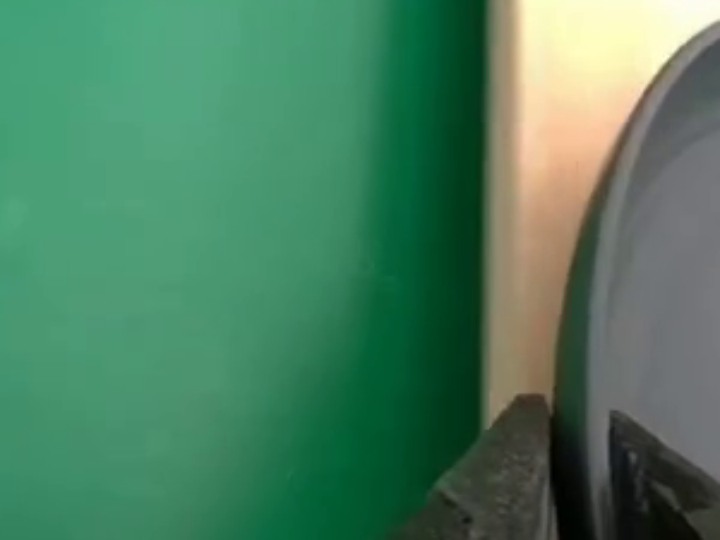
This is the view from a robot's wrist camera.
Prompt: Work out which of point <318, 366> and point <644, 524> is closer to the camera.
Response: Point <644, 524>, I think.

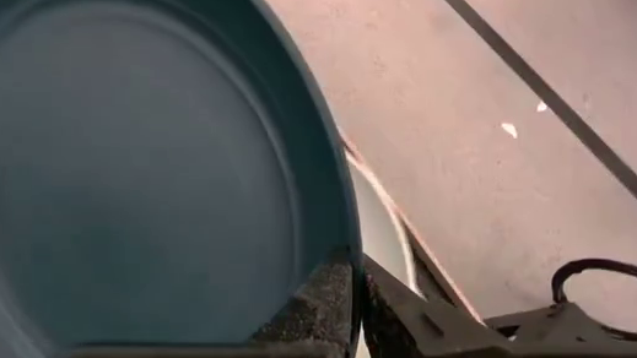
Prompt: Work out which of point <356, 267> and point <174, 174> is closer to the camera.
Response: Point <356, 267>, I think.

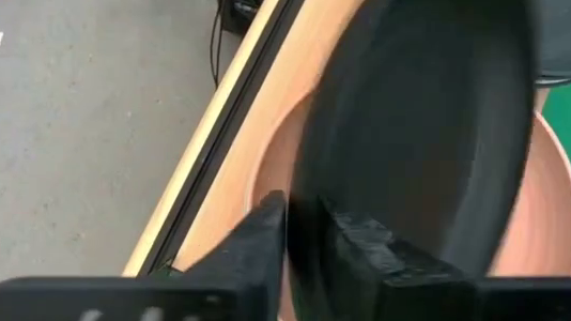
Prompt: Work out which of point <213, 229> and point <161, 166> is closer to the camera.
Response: Point <213, 229>, I think.

